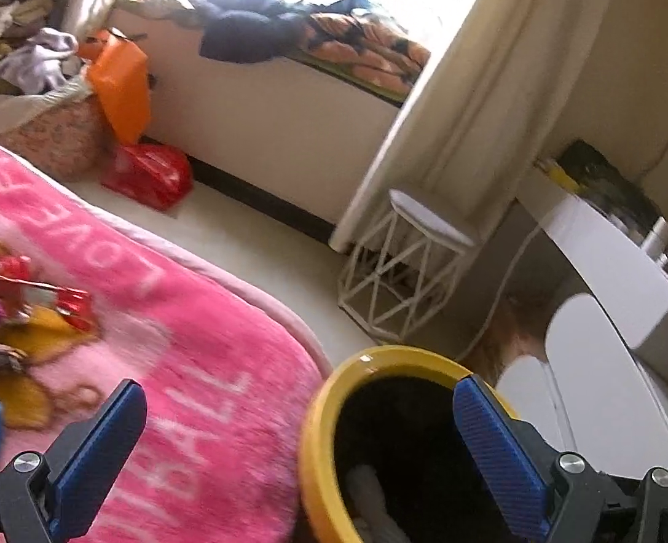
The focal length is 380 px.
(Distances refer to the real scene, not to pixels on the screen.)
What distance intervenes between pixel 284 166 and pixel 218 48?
565 mm

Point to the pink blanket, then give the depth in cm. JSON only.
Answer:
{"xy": [185, 382], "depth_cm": 25.7}

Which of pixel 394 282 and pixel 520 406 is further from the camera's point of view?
pixel 394 282

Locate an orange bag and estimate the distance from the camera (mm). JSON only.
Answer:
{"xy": [120, 88], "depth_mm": 1108}

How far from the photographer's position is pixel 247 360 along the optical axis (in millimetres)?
299

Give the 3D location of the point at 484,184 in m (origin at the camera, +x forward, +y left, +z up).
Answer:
(1.292, -0.558, 0.318)

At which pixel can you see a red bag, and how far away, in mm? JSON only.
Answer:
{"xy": [148, 174], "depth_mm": 1268}

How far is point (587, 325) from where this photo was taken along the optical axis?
654mm

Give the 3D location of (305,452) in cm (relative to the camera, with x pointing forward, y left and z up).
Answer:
(23.2, 1.7, -12.1)

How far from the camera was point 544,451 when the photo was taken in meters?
0.074

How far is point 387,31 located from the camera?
3.960 ft

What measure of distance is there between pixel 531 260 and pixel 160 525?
1.513 meters

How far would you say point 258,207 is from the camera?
1.600 meters

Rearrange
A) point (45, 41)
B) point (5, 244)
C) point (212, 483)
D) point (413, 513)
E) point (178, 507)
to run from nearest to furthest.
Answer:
point (178, 507) → point (212, 483) → point (5, 244) → point (413, 513) → point (45, 41)

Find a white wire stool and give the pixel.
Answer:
[409, 253]

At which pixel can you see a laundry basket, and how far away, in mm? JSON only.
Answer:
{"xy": [50, 131], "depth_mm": 967}

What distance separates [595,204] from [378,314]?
2.853 ft

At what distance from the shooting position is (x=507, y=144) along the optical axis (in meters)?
1.201

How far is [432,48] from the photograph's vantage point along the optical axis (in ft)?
4.011

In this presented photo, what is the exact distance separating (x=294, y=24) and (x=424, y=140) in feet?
2.094

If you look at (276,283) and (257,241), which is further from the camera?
(257,241)

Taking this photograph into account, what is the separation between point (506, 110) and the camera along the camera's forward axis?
3.759 ft
